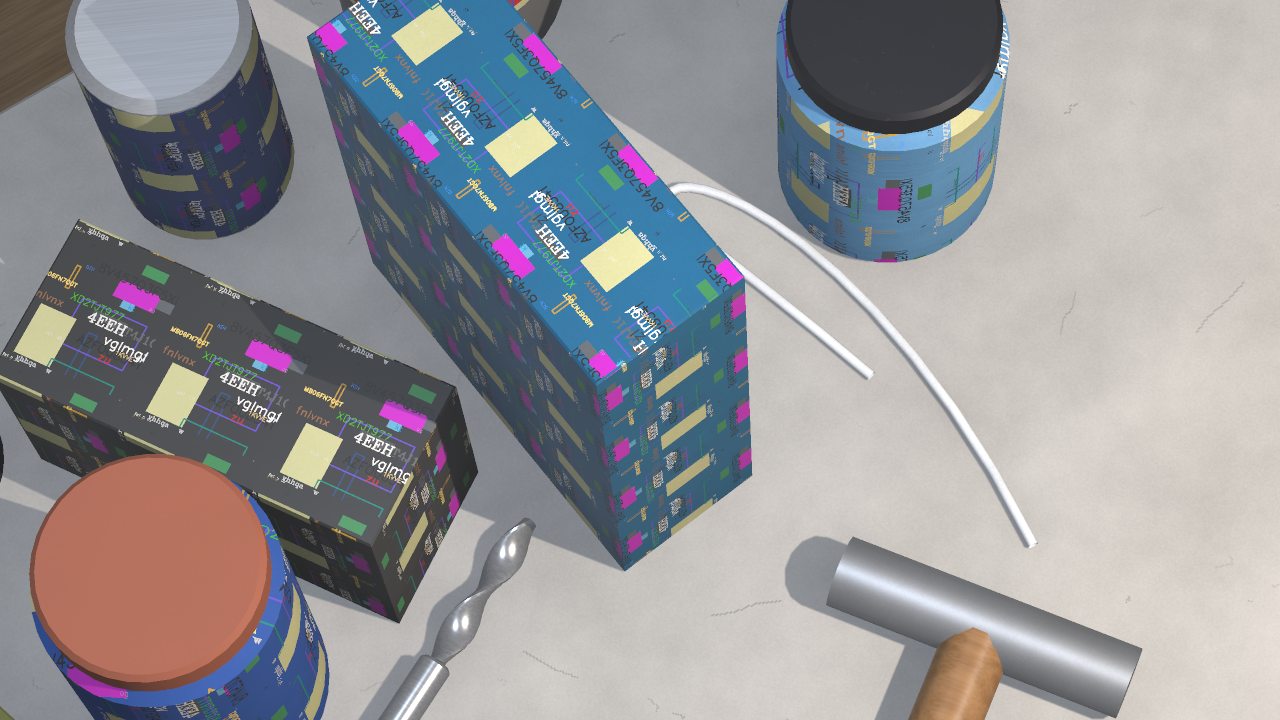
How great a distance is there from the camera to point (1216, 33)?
1.39 meters

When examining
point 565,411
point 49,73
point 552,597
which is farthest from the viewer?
point 49,73

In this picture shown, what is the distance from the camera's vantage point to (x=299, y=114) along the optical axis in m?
1.39

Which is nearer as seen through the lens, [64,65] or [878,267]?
[878,267]

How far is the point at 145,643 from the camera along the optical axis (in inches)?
46.04

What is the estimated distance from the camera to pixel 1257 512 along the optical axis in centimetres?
132.3

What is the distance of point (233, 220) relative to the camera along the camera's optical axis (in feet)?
4.47

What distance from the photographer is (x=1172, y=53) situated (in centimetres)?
138.8

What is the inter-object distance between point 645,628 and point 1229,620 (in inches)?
8.27

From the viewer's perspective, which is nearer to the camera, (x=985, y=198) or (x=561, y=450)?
(x=561, y=450)

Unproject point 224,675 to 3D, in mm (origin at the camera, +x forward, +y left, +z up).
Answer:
(1183, 135, -102)

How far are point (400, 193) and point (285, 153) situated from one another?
5.97 inches

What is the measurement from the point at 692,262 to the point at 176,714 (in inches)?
8.95

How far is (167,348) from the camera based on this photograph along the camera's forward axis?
126.3 cm

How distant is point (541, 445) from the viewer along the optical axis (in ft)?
4.28

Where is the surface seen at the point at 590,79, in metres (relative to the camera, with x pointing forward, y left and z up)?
(1.394, 0.019, 0.107)

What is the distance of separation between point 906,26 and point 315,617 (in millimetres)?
304
